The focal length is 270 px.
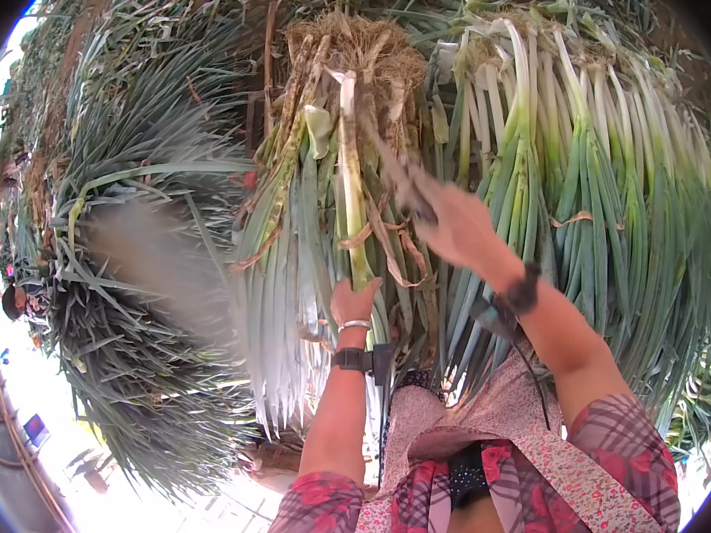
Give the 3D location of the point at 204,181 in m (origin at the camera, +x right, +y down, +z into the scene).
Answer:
(-0.465, -0.266, 0.725)

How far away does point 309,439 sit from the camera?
12.43 inches

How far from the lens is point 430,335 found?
0.613 metres

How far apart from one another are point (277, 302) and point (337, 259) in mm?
152

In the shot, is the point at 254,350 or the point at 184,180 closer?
the point at 254,350

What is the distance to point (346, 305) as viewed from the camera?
1.487 feet

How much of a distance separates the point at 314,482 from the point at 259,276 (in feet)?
1.248

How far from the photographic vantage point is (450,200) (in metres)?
0.304

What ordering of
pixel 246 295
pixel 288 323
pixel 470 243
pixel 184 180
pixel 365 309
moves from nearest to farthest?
1. pixel 470 243
2. pixel 365 309
3. pixel 246 295
4. pixel 288 323
5. pixel 184 180

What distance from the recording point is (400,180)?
1.149ft

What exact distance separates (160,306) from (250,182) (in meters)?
0.521

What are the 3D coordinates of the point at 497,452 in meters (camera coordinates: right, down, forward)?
(0.154, 0.200, 0.216)

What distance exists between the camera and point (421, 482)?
0.215 metres

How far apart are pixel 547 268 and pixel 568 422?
0.328m

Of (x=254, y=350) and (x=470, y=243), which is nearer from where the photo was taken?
(x=470, y=243)

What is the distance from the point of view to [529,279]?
0.864 ft

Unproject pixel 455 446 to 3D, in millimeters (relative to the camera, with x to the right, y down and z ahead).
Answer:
(144, 258, 312)

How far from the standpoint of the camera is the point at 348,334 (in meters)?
0.430

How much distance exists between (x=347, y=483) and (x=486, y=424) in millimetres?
310

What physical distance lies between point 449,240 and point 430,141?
0.360m

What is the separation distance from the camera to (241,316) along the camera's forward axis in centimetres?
52.7

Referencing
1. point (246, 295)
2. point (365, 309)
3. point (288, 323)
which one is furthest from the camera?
point (288, 323)

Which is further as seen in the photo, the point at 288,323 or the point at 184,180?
the point at 184,180
